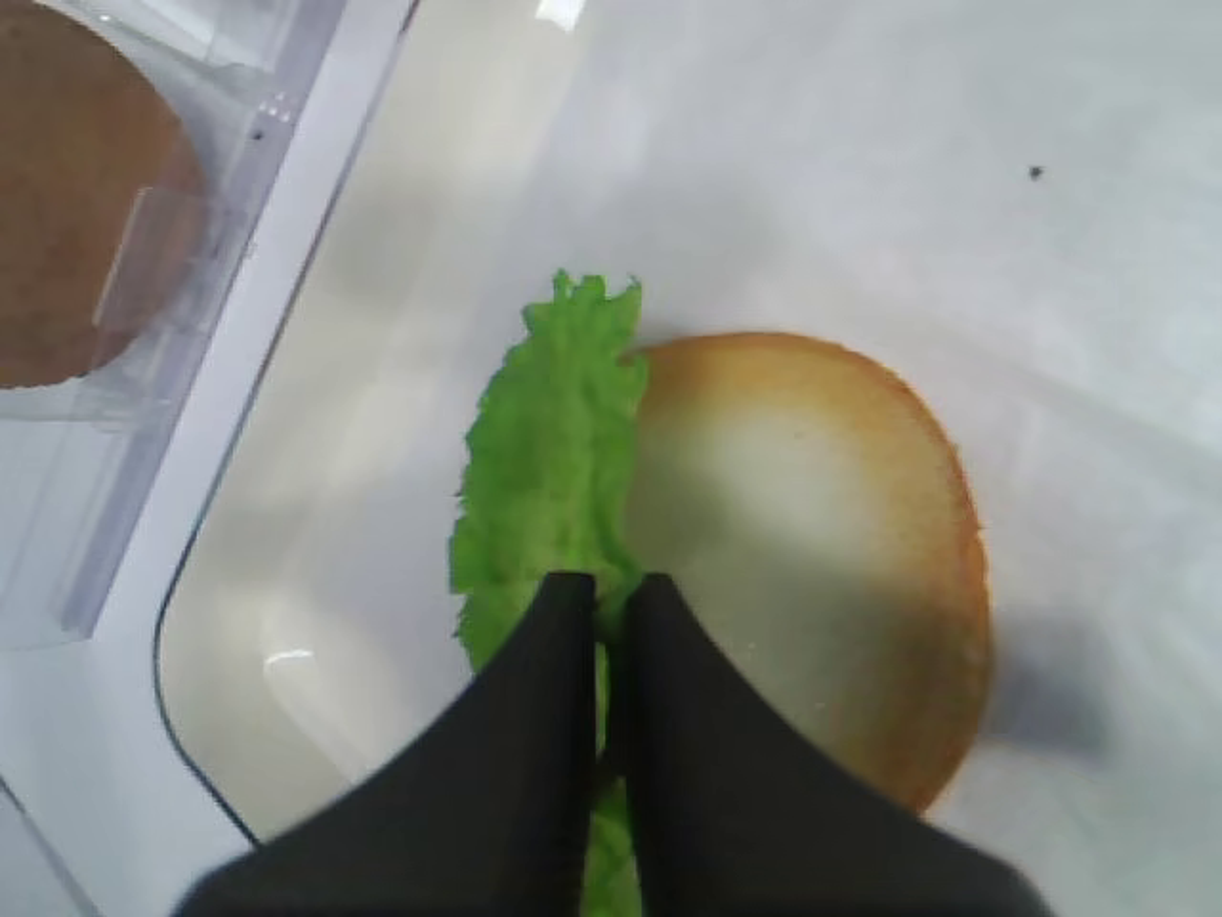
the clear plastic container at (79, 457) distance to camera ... 292 mm
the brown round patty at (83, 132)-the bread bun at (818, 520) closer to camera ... the bread bun
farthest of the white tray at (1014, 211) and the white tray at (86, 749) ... the white tray at (86, 749)
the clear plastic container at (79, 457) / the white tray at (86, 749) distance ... 91 mm
